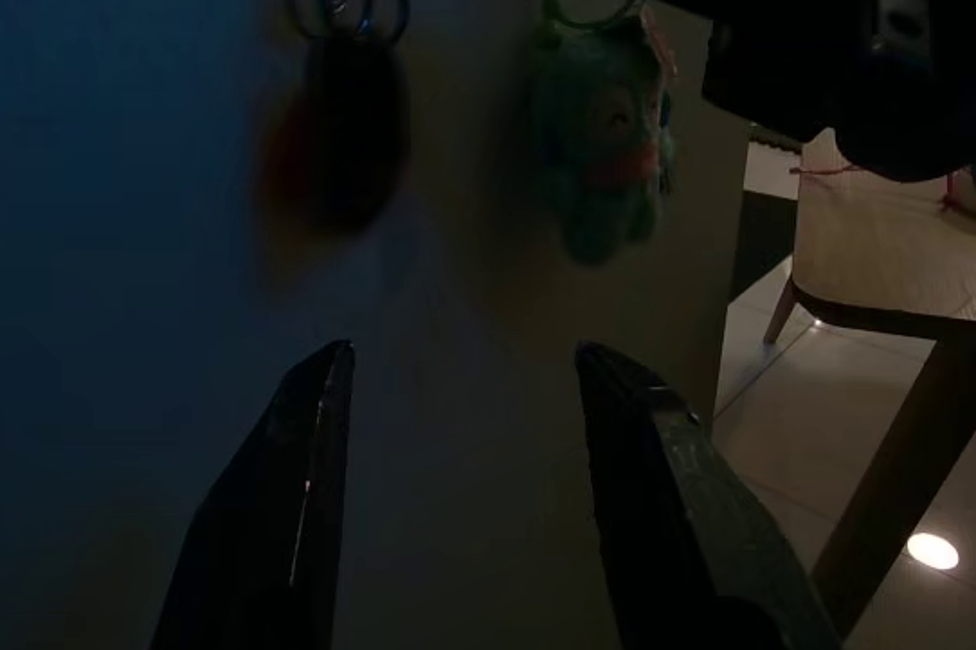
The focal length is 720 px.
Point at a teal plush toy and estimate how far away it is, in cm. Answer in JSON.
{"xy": [600, 103], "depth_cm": 29.2}
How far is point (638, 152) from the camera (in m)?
0.298
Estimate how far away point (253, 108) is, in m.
0.210
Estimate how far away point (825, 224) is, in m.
0.583
